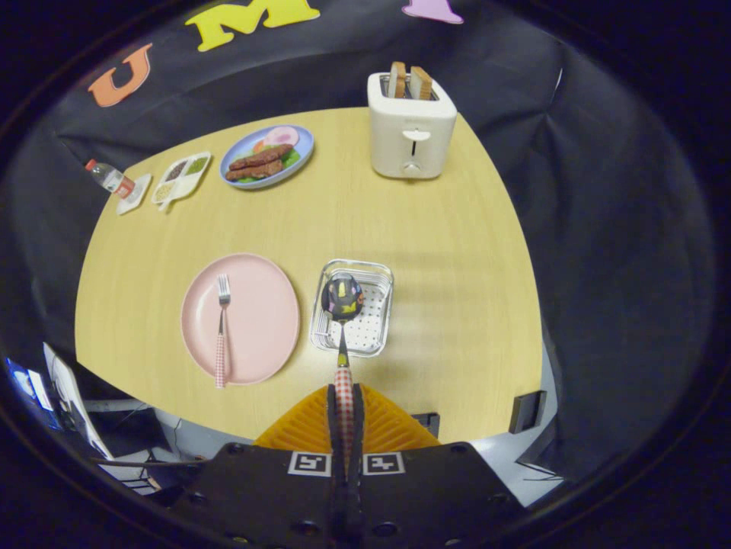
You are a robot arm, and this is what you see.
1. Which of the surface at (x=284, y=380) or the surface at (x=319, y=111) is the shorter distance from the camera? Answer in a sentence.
It's the surface at (x=284, y=380).
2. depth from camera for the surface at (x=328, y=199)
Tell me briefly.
Estimated at 15.2 inches.
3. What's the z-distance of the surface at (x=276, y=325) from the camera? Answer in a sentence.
The surface at (x=276, y=325) sits about 12.3 inches away.
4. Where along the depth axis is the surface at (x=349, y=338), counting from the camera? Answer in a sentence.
The surface at (x=349, y=338) sits about 11.8 inches away.
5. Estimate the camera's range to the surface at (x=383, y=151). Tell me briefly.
Maybe 12.8 inches.
